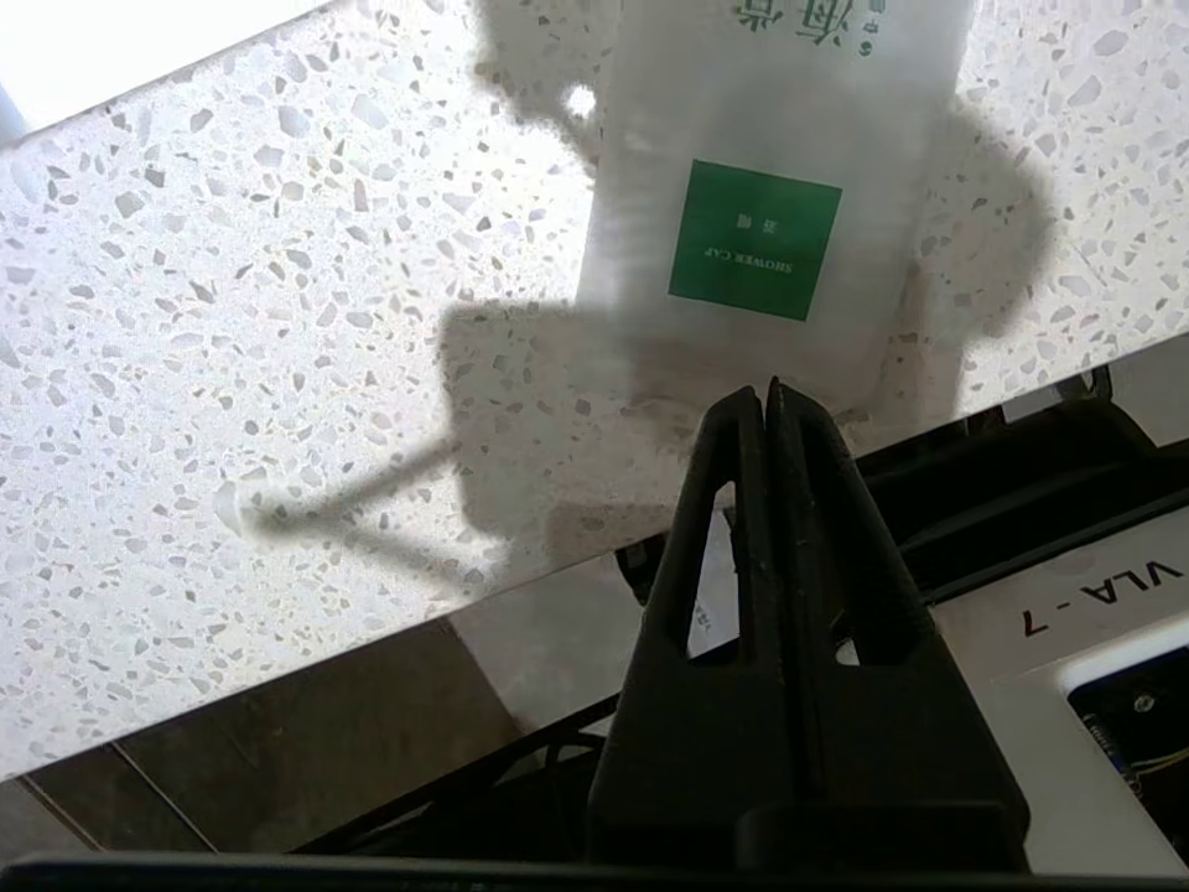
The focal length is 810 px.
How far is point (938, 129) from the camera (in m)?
0.154
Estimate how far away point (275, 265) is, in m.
0.165
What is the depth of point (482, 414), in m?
0.183
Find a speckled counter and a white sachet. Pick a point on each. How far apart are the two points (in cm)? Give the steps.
Speckled counter: pixel (216, 373), depth ~ 17.3 cm
White sachet: pixel (761, 237), depth ~ 16.0 cm
Difference in the image plane ~ 11.9 cm
Depth difference = 17.3 - 16.0 = 1.3 cm
Distance = sqrt(difference in the image plane**2 + depth difference**2) = sqrt(11.9**2 + 1.3**2) = 12.0 cm
